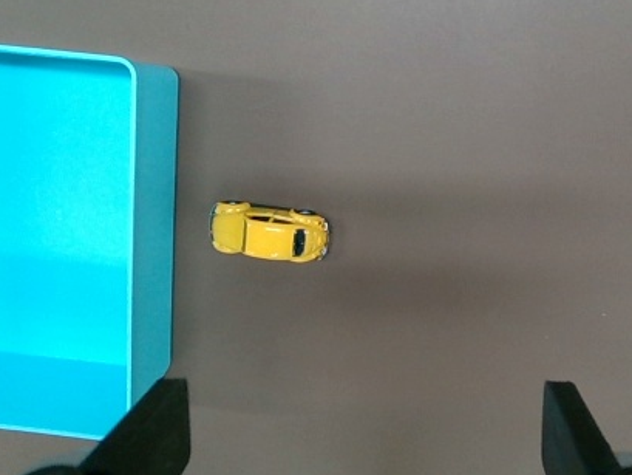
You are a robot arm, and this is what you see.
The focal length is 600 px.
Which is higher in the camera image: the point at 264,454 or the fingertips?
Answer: the fingertips
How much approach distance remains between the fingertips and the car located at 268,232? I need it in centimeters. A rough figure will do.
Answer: approximately 37 cm
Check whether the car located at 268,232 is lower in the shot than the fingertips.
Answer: no
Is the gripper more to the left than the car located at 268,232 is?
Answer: no
